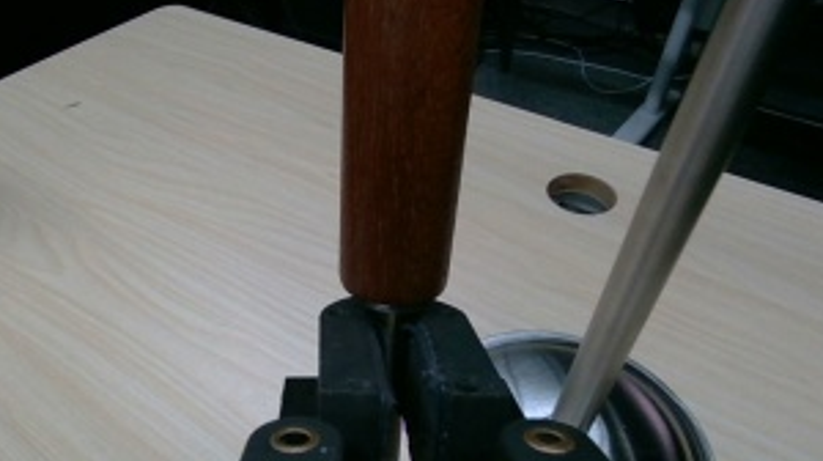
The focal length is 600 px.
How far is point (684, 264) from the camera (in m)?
0.384
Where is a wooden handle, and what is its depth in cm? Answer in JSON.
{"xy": [412, 17], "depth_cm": 7.4}
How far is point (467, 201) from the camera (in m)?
0.437
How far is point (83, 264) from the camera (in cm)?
41.2
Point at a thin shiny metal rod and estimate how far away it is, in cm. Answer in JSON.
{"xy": [739, 72], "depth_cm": 15.1}
